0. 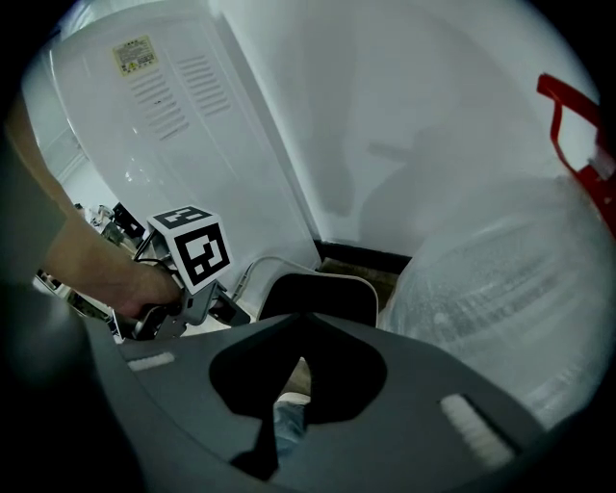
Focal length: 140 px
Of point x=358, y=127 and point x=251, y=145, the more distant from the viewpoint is point x=251, y=145.
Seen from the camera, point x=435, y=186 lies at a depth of 198 mm.
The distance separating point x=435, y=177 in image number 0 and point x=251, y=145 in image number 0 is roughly 330 mm.
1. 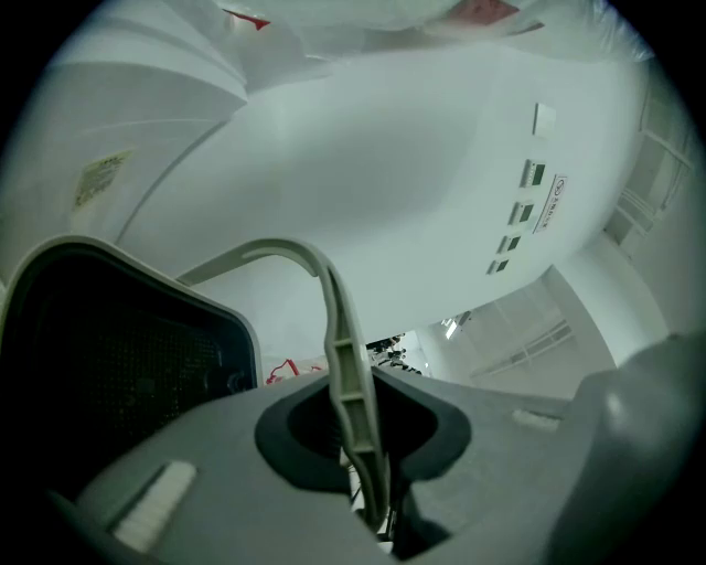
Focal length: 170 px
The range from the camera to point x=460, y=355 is 4323 mm.
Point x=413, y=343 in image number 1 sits 4669 mm from the camera.
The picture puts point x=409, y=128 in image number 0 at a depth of 157 mm.
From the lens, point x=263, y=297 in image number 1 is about 464 mm away.
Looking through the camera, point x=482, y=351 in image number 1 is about 3504 mm away.
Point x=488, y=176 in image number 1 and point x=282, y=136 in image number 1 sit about 427 mm from each other.
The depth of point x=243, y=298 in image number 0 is 300 mm.
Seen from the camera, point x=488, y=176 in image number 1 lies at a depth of 283 mm.
